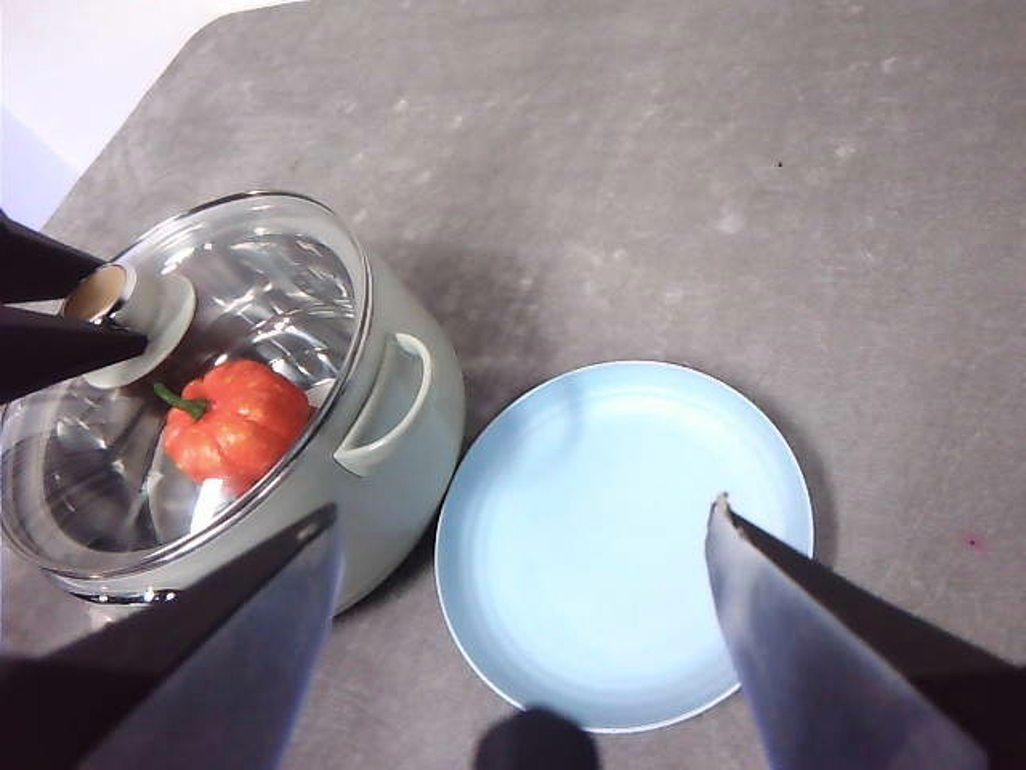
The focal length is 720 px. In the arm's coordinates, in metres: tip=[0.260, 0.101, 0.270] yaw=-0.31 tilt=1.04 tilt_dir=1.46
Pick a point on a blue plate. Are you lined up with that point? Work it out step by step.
Blue plate: pixel (574, 594)
Spot straight below the gripper: (695, 764)
Gap right in the picture ≈ -0.052 m
Gap up in the picture ≈ 0.082 m
Picture right, in the arm's axes = (cos(yaw), sin(yaw)) = (cos(-0.31), sin(-0.31)) = (0.952, -0.305)
Picture up, in the arm's axes = (-sin(yaw), cos(yaw)) = (0.305, 0.952)
Move = gap right × picture right + gap up × picture up = -0.052 × (0.952, -0.305) + 0.082 × (0.305, 0.952) = (-0.024, 0.094) m
Target = tip + move = (0.260, 0.101) + (-0.024, 0.094) = (0.236, 0.195) m
Length of the move = √((-0.024)² + 0.094²) = 0.097 m
Lined up (within 0.02 m)? 0.097 ≥ 0.02, so no
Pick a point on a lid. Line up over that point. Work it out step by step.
Lid: pixel (273, 271)
Spot straight below the gripper: (695, 764)
Gap right in the picture ≈ -0.216 m
Gap up in the picture ≈ 0.270 m
Picture right, in the arm's axes = (cos(yaw), sin(yaw)) = (cos(-0.31), sin(-0.31)) = (0.952, -0.305)
Picture up, in the arm's axes = (-sin(yaw), cos(yaw)) = (0.305, 0.952)
Move = gap right × picture right + gap up × picture up = -0.216 × (0.952, -0.305) + 0.270 × (0.305, 0.952) = (-0.123, 0.323) m
Target = tip + move = (0.260, 0.101) + (-0.123, 0.323) = (0.137, 0.424) m
Length of the move = √((-0.123)² + 0.323²) = 0.346 m
Already lined up (within 0.02 m)? 0.346 ≥ 0.02, so no
